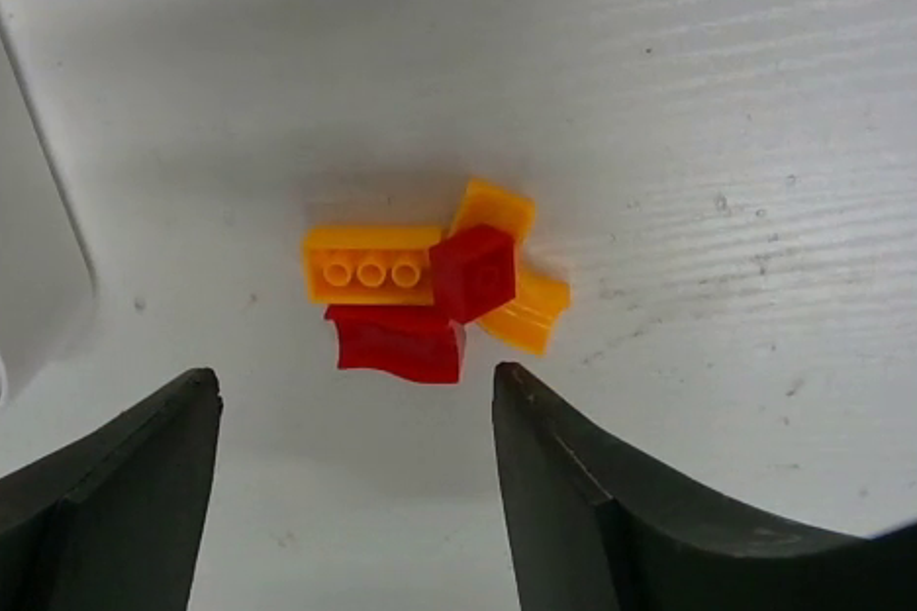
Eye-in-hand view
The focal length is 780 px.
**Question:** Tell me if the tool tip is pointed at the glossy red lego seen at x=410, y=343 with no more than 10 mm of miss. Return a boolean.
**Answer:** false

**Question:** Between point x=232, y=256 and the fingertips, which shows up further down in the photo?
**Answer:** the fingertips

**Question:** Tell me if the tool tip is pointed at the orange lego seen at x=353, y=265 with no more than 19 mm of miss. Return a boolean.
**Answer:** true

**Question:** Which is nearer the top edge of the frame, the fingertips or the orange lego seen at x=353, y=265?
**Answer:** the orange lego seen at x=353, y=265

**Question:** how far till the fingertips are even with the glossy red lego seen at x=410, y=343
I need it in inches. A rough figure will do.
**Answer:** approximately 1 in

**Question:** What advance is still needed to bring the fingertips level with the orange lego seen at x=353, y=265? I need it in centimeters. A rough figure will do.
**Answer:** approximately 4 cm

